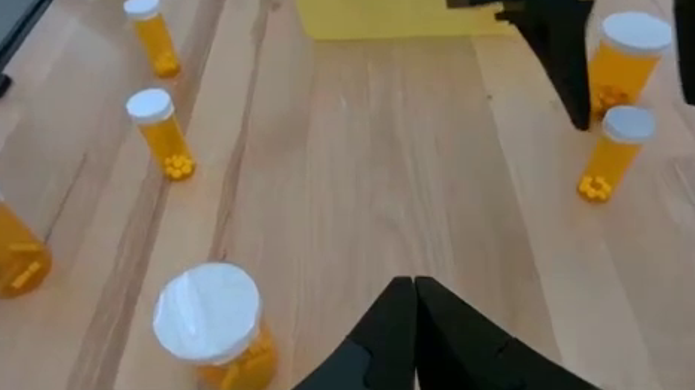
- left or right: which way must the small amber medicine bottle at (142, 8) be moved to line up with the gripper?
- right
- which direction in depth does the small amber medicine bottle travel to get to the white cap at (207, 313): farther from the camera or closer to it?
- closer
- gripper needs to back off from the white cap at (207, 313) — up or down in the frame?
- up
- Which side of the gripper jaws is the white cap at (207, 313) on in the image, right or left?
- left
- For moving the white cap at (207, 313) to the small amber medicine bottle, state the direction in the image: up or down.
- up
